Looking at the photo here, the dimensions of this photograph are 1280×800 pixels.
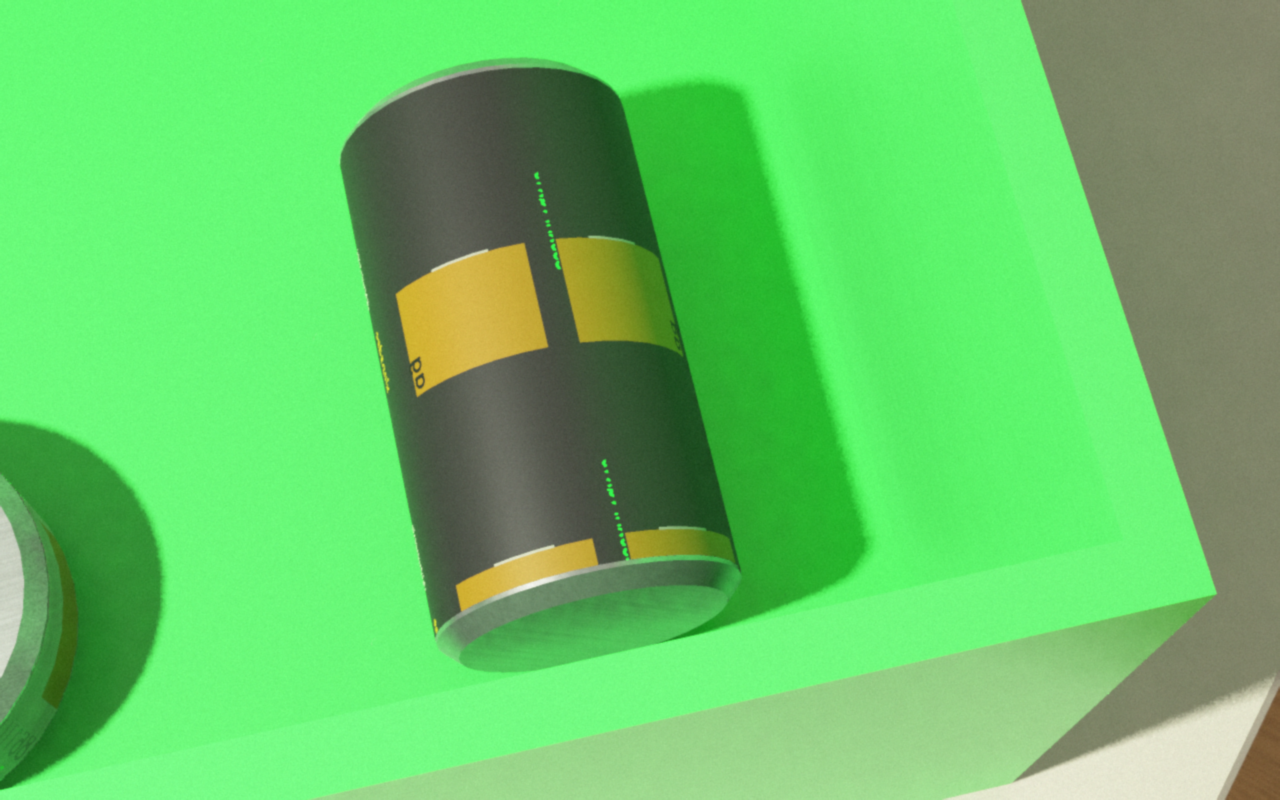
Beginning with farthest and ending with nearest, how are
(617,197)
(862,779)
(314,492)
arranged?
(314,492), (617,197), (862,779)

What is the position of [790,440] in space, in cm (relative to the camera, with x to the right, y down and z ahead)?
(3.5, 0.9, 49.1)

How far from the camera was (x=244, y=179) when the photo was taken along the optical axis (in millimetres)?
512

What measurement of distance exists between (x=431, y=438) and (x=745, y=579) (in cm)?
8.8

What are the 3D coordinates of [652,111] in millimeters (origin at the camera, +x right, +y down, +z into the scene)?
(3, -72, 519)

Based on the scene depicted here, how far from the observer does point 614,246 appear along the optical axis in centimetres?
44.3

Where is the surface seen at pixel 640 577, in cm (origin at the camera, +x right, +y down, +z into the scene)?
(0.0, 3.5, 41.5)

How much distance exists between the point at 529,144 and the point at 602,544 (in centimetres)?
8.9

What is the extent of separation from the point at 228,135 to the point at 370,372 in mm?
73

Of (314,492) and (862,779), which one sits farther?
(314,492)

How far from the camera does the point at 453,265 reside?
1.430 feet

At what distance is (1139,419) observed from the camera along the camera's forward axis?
316mm

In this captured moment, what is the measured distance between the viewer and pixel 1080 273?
1.063 ft

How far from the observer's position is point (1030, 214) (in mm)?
327

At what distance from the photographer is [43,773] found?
0.46 m

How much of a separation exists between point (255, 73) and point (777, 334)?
146 millimetres

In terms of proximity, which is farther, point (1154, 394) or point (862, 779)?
point (1154, 394)

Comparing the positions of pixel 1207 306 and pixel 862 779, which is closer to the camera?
pixel 862 779

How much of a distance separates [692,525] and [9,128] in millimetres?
211

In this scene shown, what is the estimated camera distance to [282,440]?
1.605 ft

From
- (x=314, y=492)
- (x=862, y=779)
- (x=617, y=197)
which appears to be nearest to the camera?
(x=862, y=779)

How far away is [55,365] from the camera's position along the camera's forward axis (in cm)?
49.5

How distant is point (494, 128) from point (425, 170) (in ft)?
0.06
